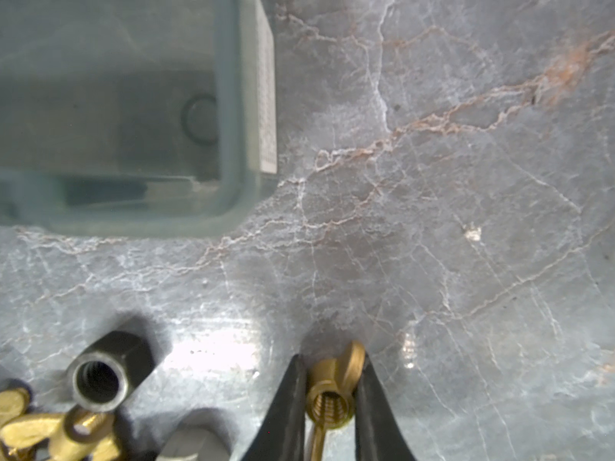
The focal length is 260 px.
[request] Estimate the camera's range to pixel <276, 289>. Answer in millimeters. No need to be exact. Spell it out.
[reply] Ninety-six millimetres.
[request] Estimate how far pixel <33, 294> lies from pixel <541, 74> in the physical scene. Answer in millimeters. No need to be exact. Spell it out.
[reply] One hundred ninety-two millimetres.
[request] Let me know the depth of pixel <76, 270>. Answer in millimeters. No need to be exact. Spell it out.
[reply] One hundred millimetres.
